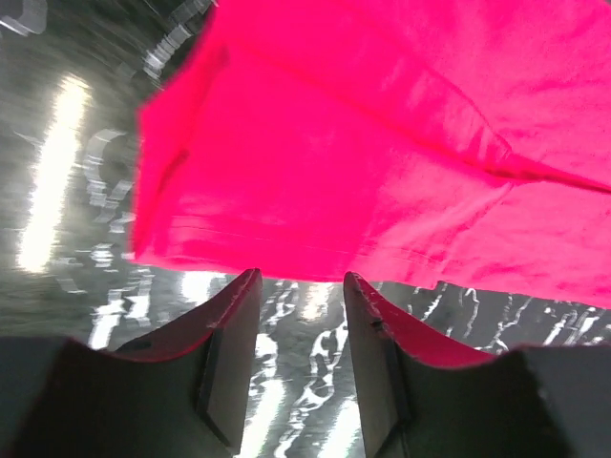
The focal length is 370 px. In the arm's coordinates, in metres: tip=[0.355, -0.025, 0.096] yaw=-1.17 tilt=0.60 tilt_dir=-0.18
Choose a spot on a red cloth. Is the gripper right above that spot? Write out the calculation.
Red cloth: at (416, 142)
Where the gripper would land: (257, 220)
Error right in the picture ~ 0.103 m
Error up in the picture ~ 0.041 m
Picture right, in the arm's axes = (cos(yaw), sin(yaw)) = (cos(-1.17), sin(-1.17)) = (0.390, -0.921)
Picture up, in the arm's axes = (-sin(yaw), cos(yaw)) = (0.921, 0.390)
Move = error right * picture right + error up * picture up = 0.103 * (0.390, -0.921) + 0.041 * (0.921, 0.390) = (0.078, -0.079) m
Target = tip + move = (0.355, -0.025) + (0.078, -0.079) = (0.433, -0.104) m
Length of the move = sqrt(0.078**2 + (-0.079)**2) = 0.111 m
Lined up (within 0.02 m)? 0.111 >= 0.02, so no
